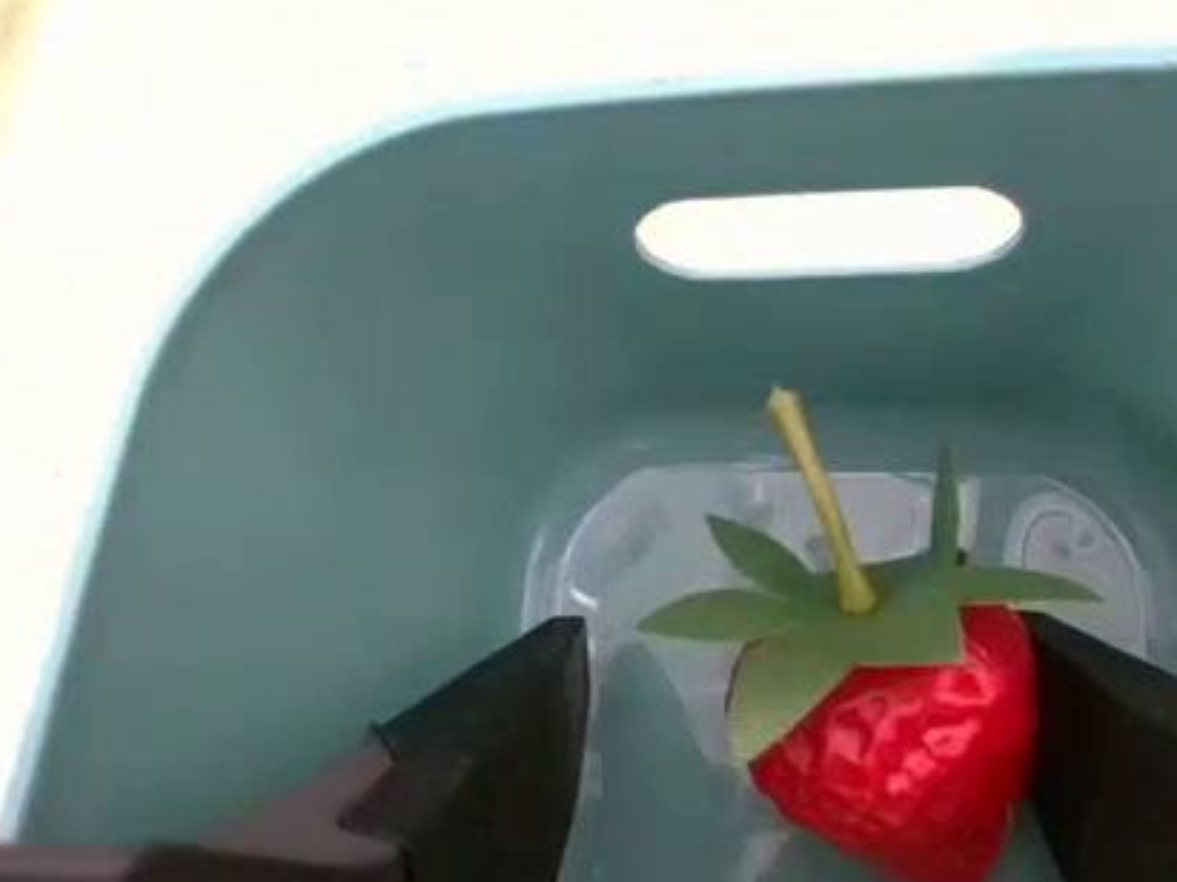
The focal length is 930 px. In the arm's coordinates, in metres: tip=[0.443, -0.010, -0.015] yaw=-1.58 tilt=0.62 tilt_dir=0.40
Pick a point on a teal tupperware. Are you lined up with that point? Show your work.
Teal tupperware: at (347, 514)
Spot straight below the gripper: (795, 651)
Offset right in the picture ≈ -0.038 m
Offset up in the picture ≈ 0.013 m
Picture right, in the arm's axes = (cos(yaw), sin(yaw)) = (cos(-1.58), sin(-1.58)) = (-0.009, -1.000)
Picture up, in the arm's axes = (-sin(yaw), cos(yaw)) = (1.000, -0.009)
Move = offset right × picture right + offset up × picture up = -0.038 × (-0.009, -1.000) + 0.013 × (1.000, -0.009) = (0.013, 0.038) m
Goal = tip + move = (0.443, -0.010) + (0.013, 0.038) = (0.456, 0.028) m
Distance to move = √(0.013² + 0.038²) = 0.040 m
Lined up (within 0.02 m)? 0.040 ≥ 0.02, so no
